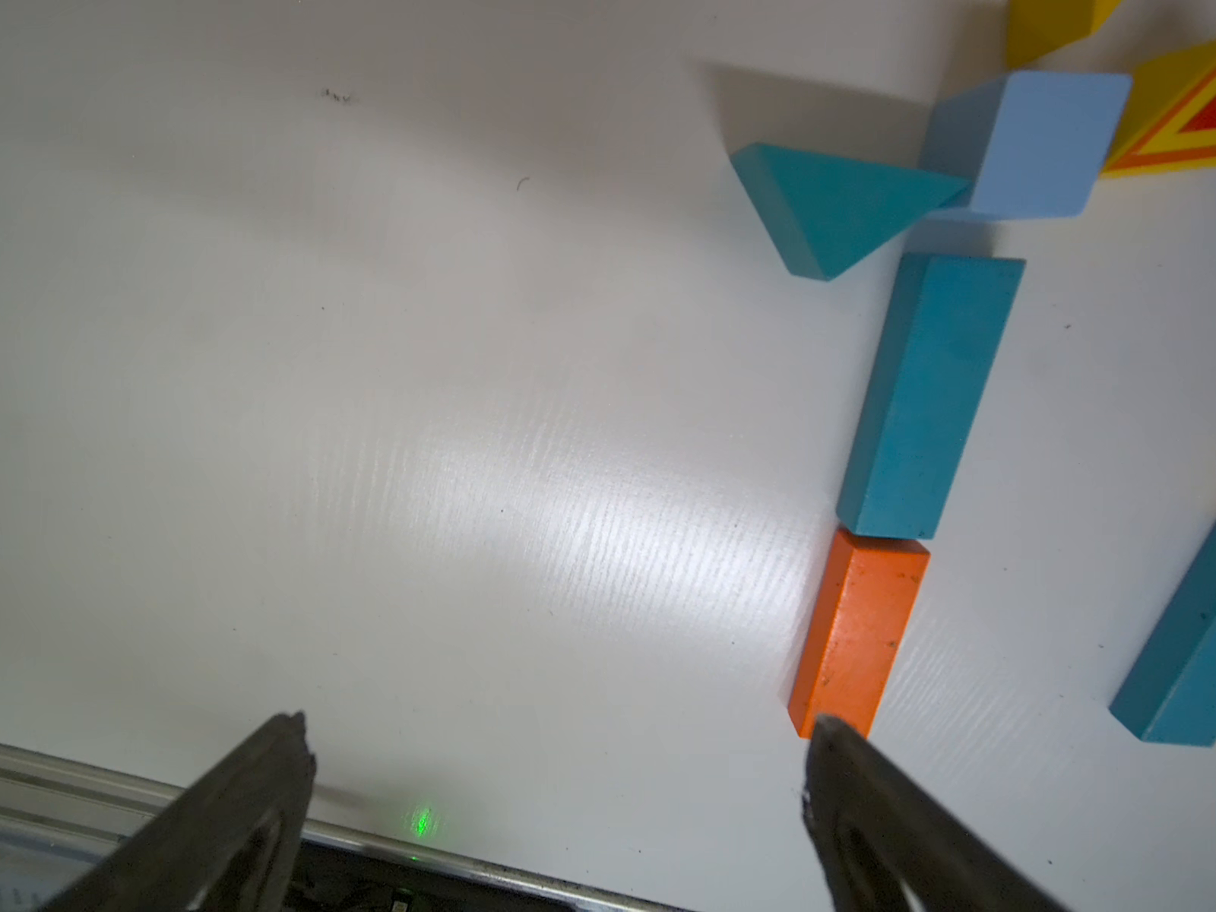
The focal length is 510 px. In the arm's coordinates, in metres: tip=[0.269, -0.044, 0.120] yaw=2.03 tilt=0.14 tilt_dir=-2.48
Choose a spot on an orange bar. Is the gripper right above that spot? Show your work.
Orange bar: pixel (856, 631)
Where the gripper would land: (566, 492)
Offset right in the picture ≈ 0.114 m
Offset up in the picture ≈ -0.046 m
Picture right, in the arm's axes = (cos(yaw), sin(yaw)) = (cos(2.03), sin(2.03)) = (-0.443, 0.896)
Picture up, in the arm's axes = (-sin(yaw), cos(yaw)) = (-0.896, -0.443)
Move = offset right × picture right + offset up × picture up = 0.114 × (-0.443, 0.896) + (-0.046) × (-0.896, -0.443) = (-0.009, 0.123) m
Goal = tip + move = (0.269, -0.044) + (-0.009, 0.123) = (0.260, 0.079) m
Distance to move = √((-0.009)² + 0.123²) = 0.123 m
Lined up (within 0.02 m)? 0.123 ≥ 0.02, so no
